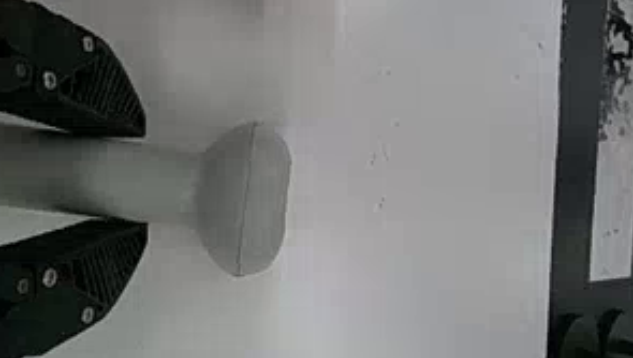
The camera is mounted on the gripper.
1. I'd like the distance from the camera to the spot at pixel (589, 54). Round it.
198 cm
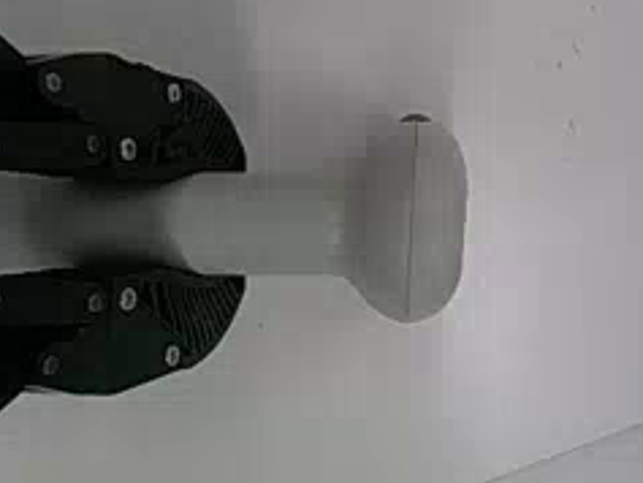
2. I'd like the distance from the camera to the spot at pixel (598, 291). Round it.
30 cm
